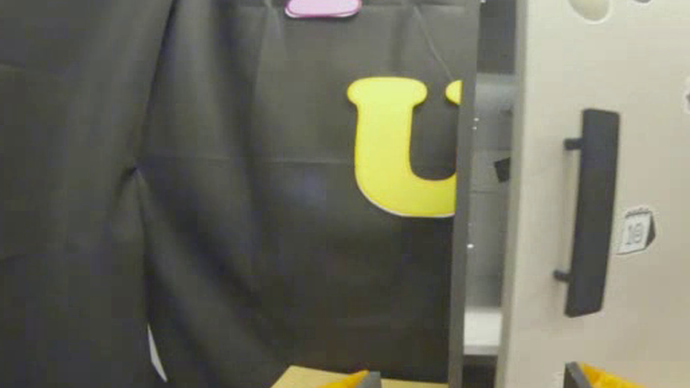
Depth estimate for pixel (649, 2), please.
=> 11 in from the camera.
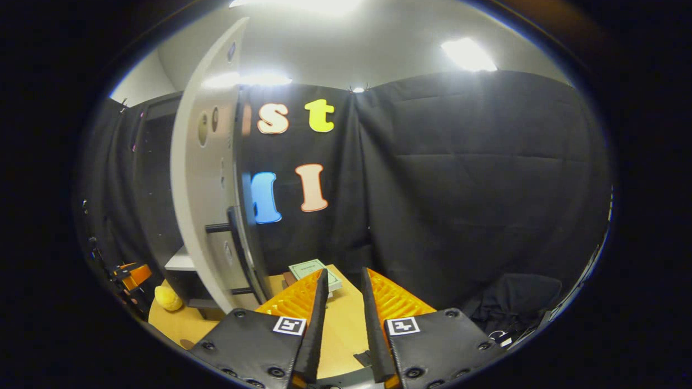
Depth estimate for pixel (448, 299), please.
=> 29 in from the camera.
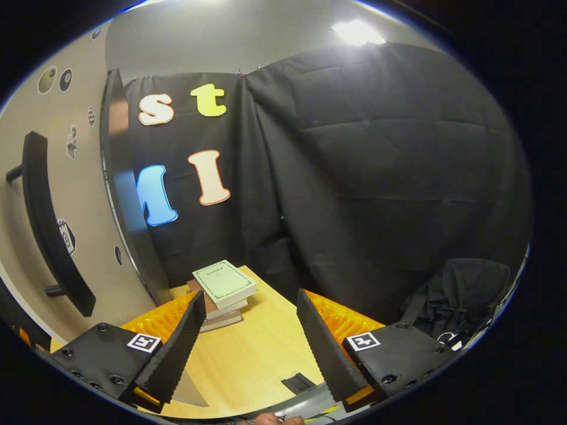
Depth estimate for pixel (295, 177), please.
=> 35 in from the camera.
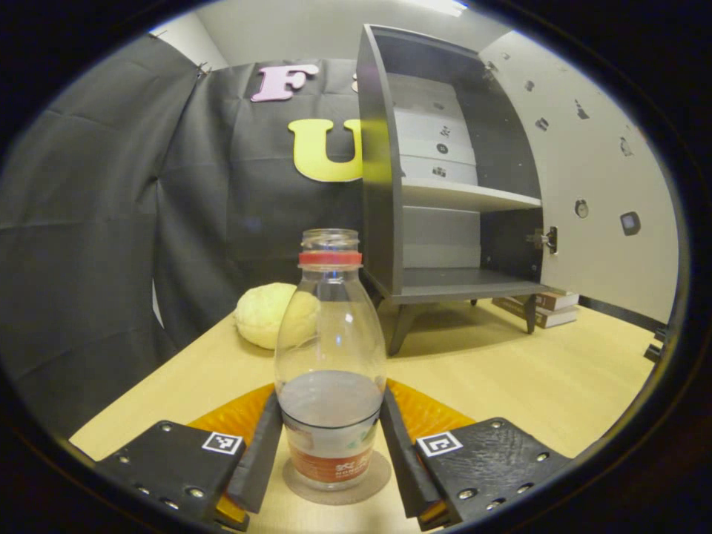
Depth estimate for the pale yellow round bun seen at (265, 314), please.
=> 15 in from the camera.
